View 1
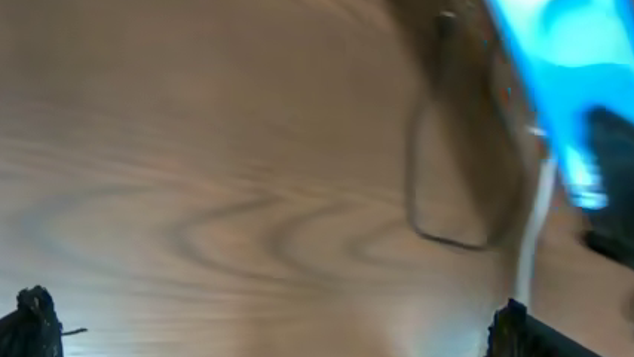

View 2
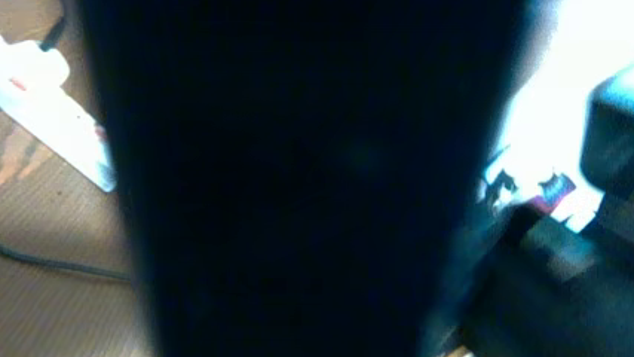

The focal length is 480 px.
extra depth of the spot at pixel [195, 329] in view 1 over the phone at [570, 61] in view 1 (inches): 4.6
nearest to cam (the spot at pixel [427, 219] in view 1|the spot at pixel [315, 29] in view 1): spot at pixel [315, 29] in view 1
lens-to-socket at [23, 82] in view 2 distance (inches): 15.4
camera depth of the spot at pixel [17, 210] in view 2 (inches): 14.1
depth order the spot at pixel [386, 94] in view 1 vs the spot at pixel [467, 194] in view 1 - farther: spot at pixel [467, 194] in view 1
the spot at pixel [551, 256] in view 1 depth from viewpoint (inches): 28.4
